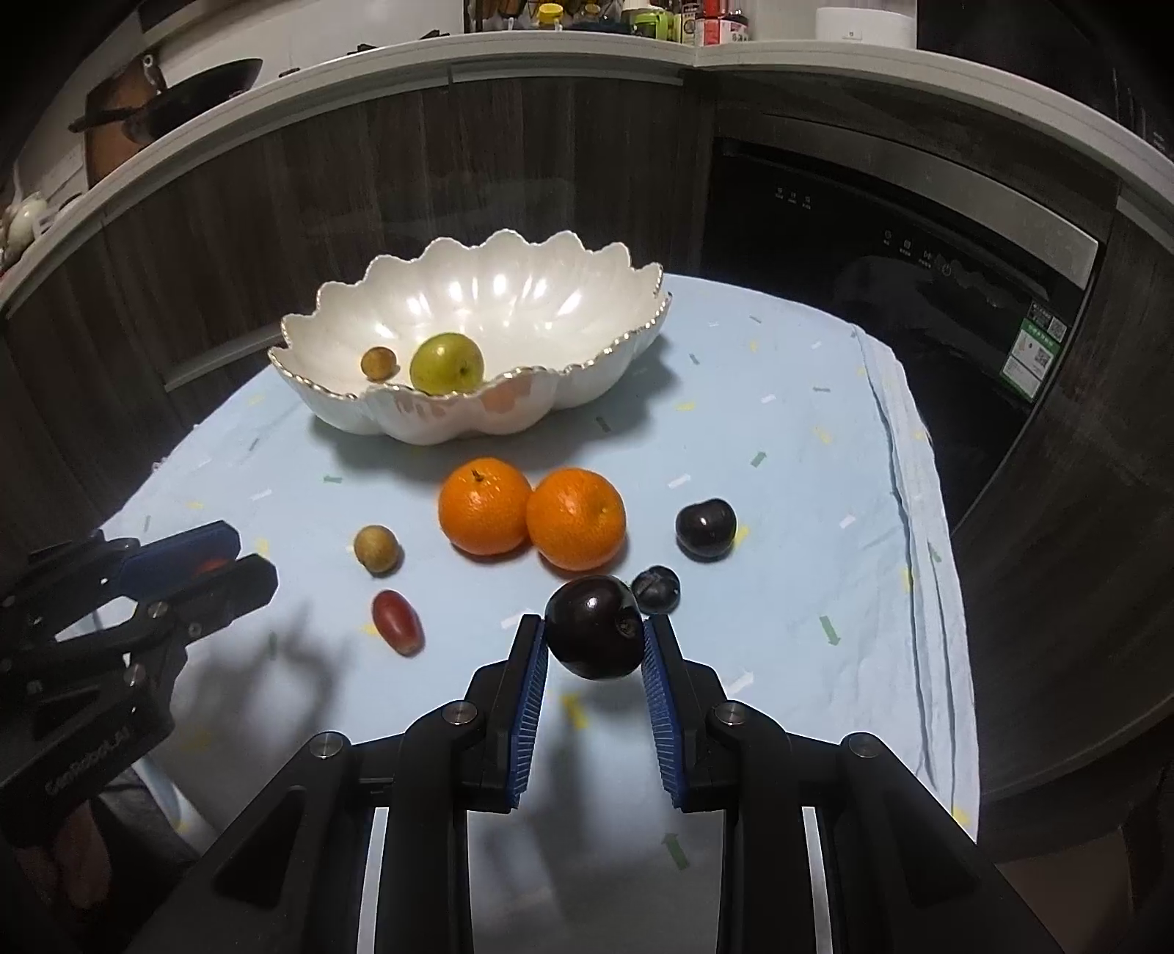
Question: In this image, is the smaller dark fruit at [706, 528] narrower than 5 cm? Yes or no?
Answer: yes

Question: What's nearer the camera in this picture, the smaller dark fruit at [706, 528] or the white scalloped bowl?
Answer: the smaller dark fruit

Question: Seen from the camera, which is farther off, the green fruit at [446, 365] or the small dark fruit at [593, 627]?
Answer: the green fruit

